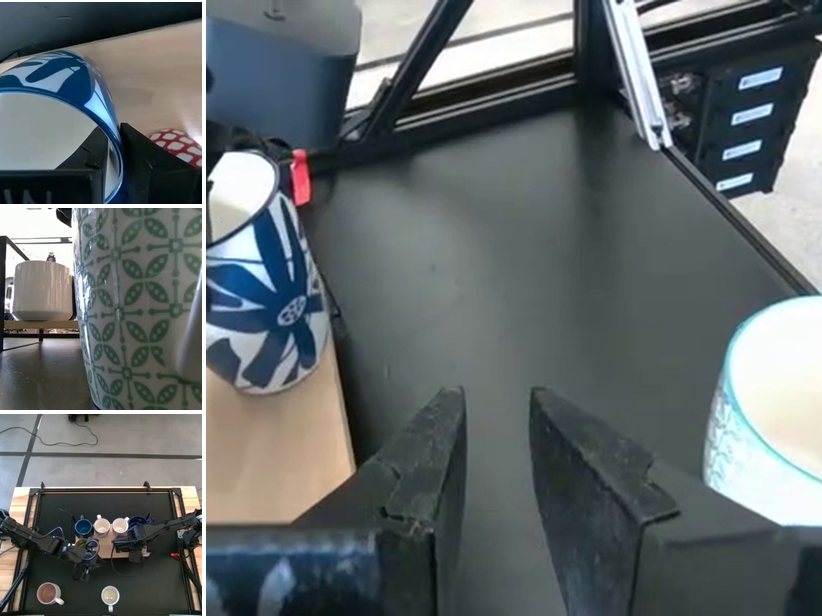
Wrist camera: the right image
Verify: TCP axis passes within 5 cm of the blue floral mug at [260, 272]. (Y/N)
N

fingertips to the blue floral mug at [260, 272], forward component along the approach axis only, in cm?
14.5 cm along the approach axis.

